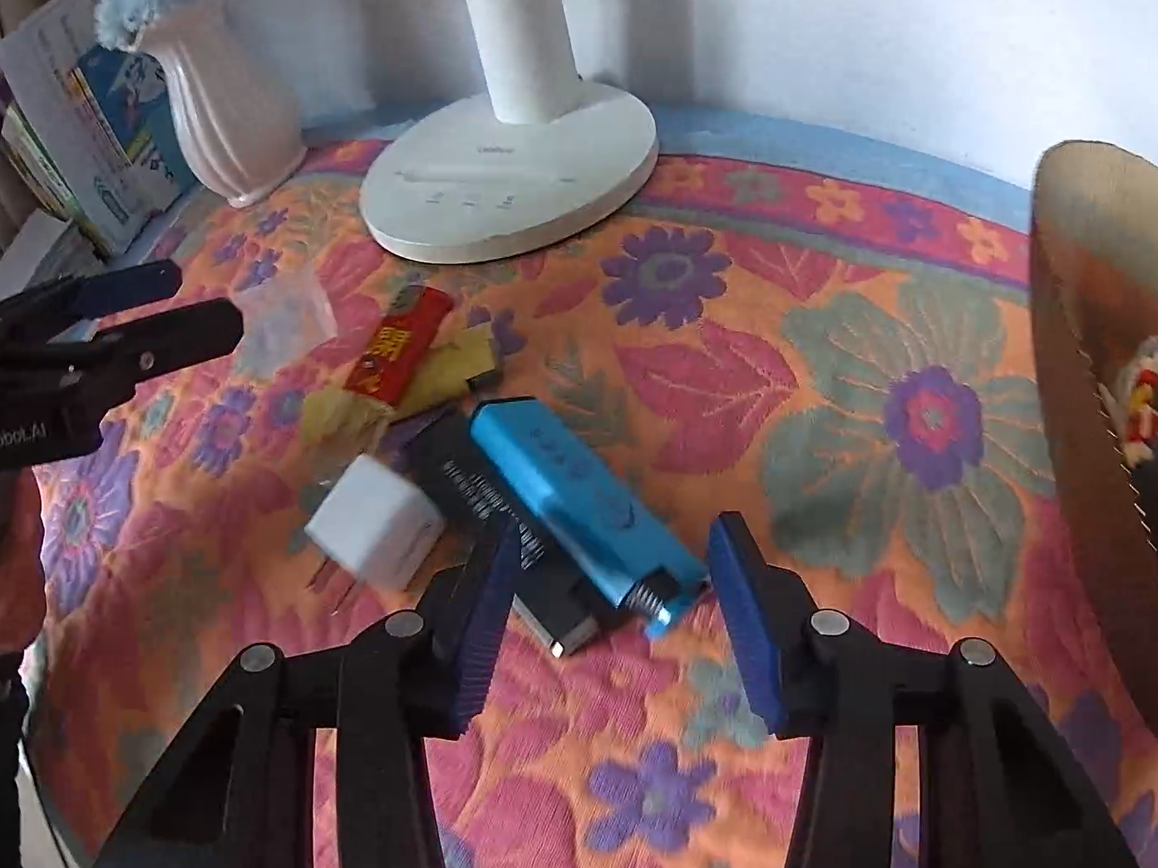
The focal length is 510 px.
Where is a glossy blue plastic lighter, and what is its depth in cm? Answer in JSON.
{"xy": [633, 560], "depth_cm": 11.6}
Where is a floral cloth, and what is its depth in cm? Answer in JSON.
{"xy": [809, 354], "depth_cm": 16.5}
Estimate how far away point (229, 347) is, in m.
0.132
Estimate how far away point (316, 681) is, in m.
0.064
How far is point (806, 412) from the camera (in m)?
0.154
